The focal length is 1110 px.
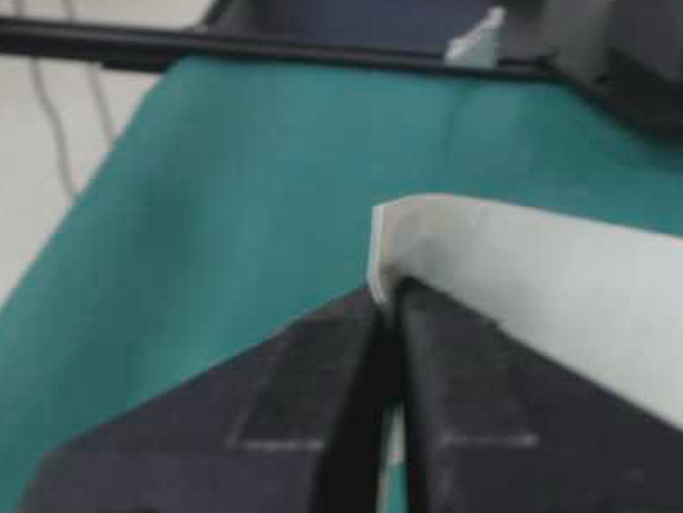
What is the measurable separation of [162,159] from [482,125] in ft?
0.508

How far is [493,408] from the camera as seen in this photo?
0.089 meters

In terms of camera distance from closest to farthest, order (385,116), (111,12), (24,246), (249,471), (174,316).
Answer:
(249,471) < (174,316) < (385,116) < (24,246) < (111,12)

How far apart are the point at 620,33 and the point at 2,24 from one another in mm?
334

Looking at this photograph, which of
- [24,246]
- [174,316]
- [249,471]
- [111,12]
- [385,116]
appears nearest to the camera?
[249,471]

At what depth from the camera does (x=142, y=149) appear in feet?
1.777

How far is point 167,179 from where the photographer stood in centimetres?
52.2

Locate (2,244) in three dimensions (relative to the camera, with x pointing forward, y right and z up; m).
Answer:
(1.576, -0.476, 0.017)

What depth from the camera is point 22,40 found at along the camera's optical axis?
61.6 cm

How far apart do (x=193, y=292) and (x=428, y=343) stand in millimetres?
357

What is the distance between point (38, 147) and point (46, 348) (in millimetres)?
1405

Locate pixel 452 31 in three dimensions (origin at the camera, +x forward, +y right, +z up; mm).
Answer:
(592, 59, 121)

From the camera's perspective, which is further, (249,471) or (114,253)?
(114,253)

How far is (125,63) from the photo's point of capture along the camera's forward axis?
2.015 ft

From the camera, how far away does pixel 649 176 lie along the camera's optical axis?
500 mm

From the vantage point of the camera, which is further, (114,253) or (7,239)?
(7,239)

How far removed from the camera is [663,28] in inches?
20.40

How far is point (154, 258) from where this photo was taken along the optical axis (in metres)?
0.480

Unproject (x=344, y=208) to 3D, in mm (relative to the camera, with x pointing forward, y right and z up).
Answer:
(496, 2, 21)

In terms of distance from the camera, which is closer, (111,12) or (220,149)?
(220,149)

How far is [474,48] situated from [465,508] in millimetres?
497

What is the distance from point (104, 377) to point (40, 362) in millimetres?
28

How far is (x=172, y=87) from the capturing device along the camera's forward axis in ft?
1.902
